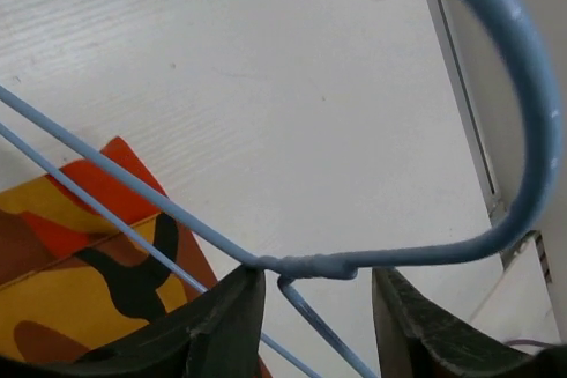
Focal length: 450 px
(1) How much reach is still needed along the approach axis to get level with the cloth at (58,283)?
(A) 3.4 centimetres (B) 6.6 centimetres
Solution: A
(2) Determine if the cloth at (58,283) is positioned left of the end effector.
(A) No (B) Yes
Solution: B
